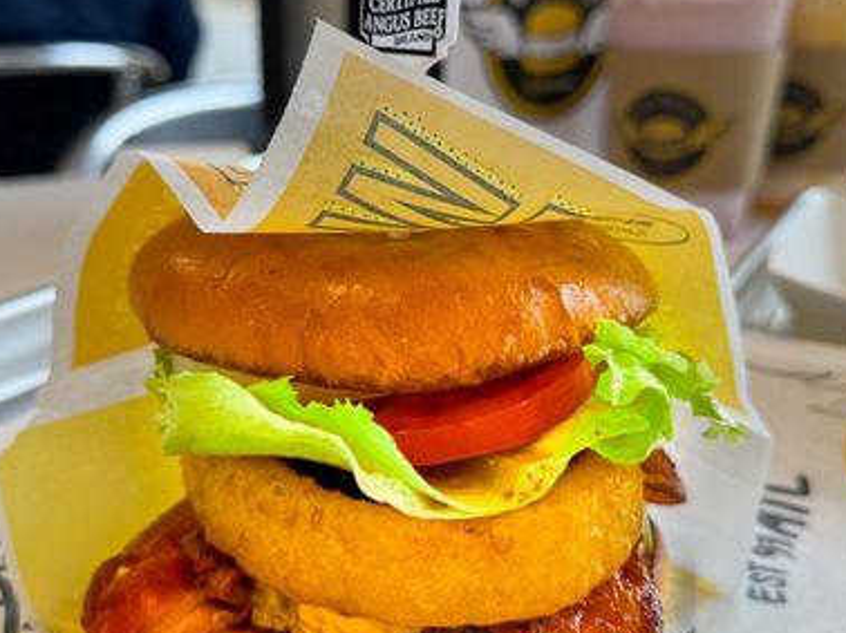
- Could you work out the distance between the point at (551, 240) and the sesame-free bun crust seen at (386, 300) (centimetres)? Tell me briefly.
- It's about 4.5 cm.
- how far apart the tomato slice seen at (484, 412) and the point at (117, 499)
(in centimetres) Tell me briefly.
- Estimated: 12.6 cm.
- I'd like the distance from the camera to the sesame-free bun crust seen at (386, 300). (in centimetres) Tell me briefly.
- Maybe 36.5 cm.
- Q: distance between the burger seen at (399, 488) and the point at (406, 589) (centimetres)? Tell me briefly.
- It comes to 2.5 cm.
- How far back from the lens is the burger seen at (399, 488) (centimetres)? Tell me briefly.
- Roughly 35.6 cm.
- Is the point at (406, 589) nearer the camera than the point at (117, 499) is? Write 1 for yes and 0 for no.
- 1
